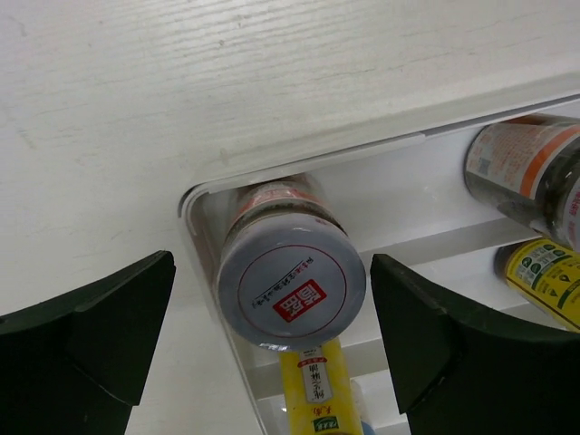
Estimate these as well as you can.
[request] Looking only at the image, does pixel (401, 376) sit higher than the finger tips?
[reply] no
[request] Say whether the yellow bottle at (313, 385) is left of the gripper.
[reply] no
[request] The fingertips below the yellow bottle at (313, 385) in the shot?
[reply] no
